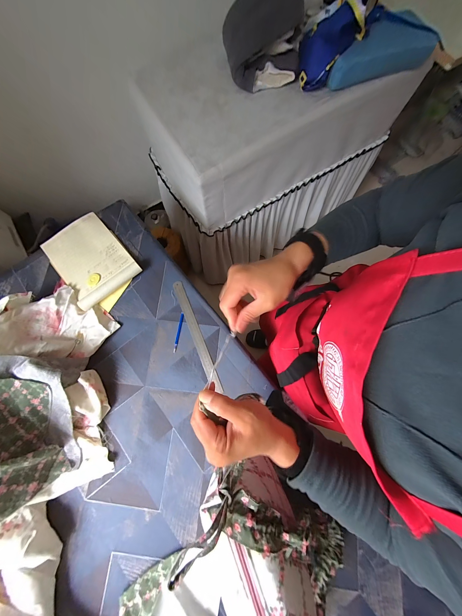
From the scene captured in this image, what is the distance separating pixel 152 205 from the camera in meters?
1.538

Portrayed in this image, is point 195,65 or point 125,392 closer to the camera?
point 125,392

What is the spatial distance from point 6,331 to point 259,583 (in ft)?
2.225

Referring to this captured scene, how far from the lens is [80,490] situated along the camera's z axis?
0.503 metres

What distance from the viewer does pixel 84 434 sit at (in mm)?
520

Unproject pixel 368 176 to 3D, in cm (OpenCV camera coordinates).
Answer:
(103.9, -99.2, 166.1)

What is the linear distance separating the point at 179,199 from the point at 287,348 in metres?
0.816

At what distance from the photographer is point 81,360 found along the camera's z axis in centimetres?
56.4

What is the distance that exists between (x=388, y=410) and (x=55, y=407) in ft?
2.071

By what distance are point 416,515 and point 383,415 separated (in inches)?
3.20

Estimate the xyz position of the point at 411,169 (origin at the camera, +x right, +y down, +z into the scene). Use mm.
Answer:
(1464, -1121, 1778)

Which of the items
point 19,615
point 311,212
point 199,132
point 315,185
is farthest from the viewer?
point 311,212

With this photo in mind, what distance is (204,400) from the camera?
0.236 metres

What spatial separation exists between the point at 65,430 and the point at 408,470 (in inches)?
24.83

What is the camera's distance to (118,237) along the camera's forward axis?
2.177 feet

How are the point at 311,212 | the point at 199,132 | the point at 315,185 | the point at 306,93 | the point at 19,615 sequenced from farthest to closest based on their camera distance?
the point at 311,212 > the point at 315,185 > the point at 306,93 > the point at 199,132 > the point at 19,615

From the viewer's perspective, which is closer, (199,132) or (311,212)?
(199,132)

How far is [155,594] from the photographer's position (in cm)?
44.9

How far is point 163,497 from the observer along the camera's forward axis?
508 mm

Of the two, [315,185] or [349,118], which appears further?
[315,185]

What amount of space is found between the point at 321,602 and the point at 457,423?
22.98 inches

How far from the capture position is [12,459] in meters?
0.426

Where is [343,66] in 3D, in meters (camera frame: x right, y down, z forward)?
(0.359, -0.767, 0.698)
